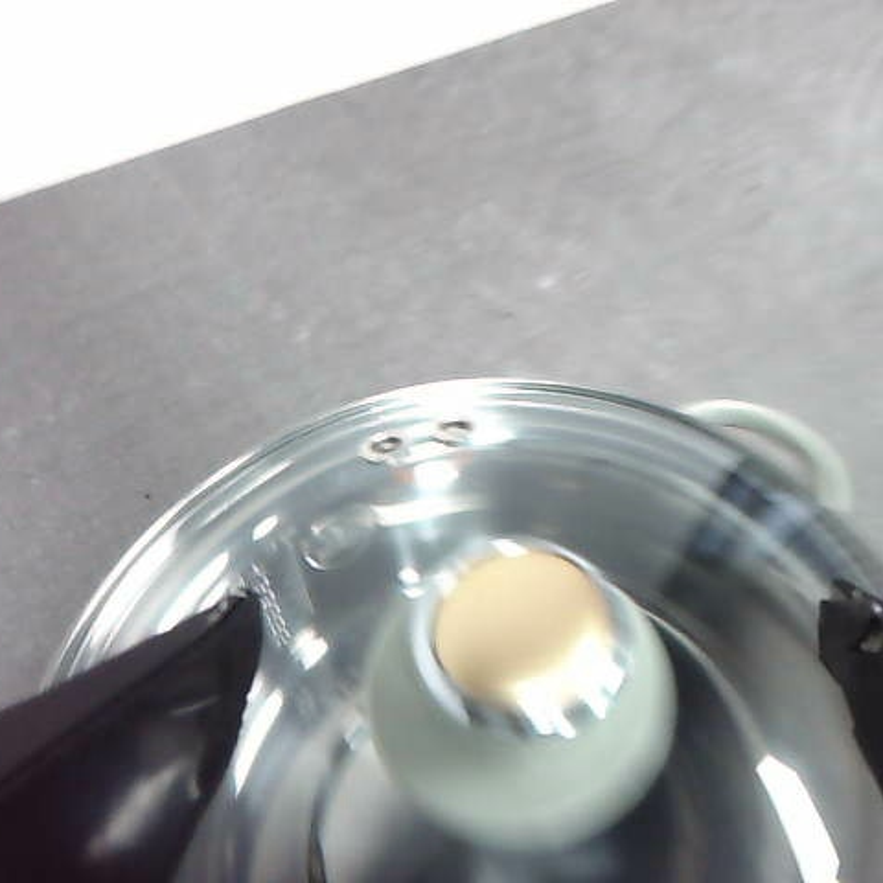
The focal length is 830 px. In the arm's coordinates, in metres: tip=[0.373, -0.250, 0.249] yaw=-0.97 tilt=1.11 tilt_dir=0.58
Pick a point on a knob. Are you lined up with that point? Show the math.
Knob: at (523, 690)
Where the gripper would land if lowered straight down: (537, 767)
Gap right in the picture ≈ -0.004 m
Gap up in the picture ≈ 0.006 m
Picture right, in the arm's axes = (cos(yaw), sin(yaw)) = (cos(-0.97), sin(-0.97)) = (0.565, -0.825)
Picture up, in the arm's axes = (-sin(yaw), cos(yaw)) = (0.825, 0.565)
Move = gap right × picture right + gap up × picture up = -0.004 × (0.565, -0.825) + 0.006 × (0.825, 0.565) = (0.003, 0.007) m
New position = tip + move = (0.373, -0.250) + (0.003, 0.007) = (0.376, -0.243) m
Length of the move = √(0.003² + 0.007²) = 0.008 m
Lined up (within 0.02 m)? 0.008 < 0.02, so yes
